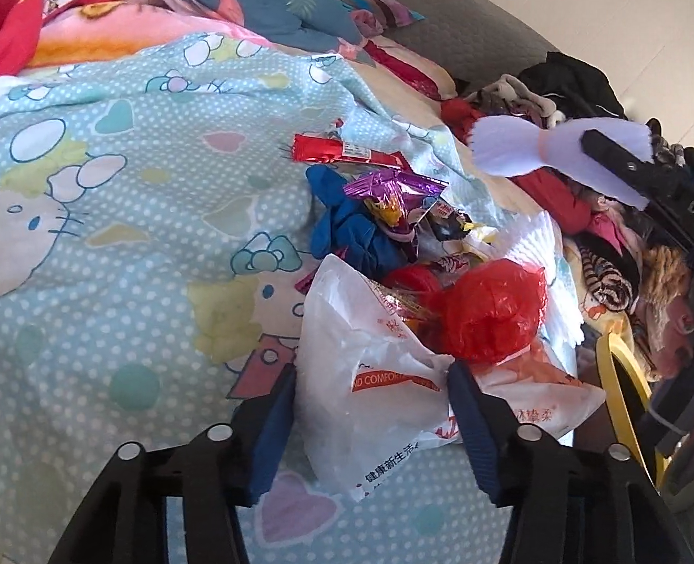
3D distance between point <407, 69> and the white plastic bag seen at <371, 396> ... 130 centimeters
the red plastic bag seen at <492, 311> depth from viewpoint ... 14 centimeters
which farther point <133, 472> or the purple foil wrapper seen at <392, 188> ... The purple foil wrapper seen at <392, 188>
the yellow-rimmed bin seen at <629, 385> z-depth ... 37 centimeters
the light-blue cartoon blanket seen at <109, 233> ↔ the red snack wrapper seen at <340, 150> distance ... 18 centimeters
the blue glove seen at <355, 233> distance from viewpoint ... 18 centimeters
the red snack wrapper seen at <340, 150> distance to camera ... 24 centimeters
camera-to-white plastic bag seen at <371, 396> distance ... 10 centimeters
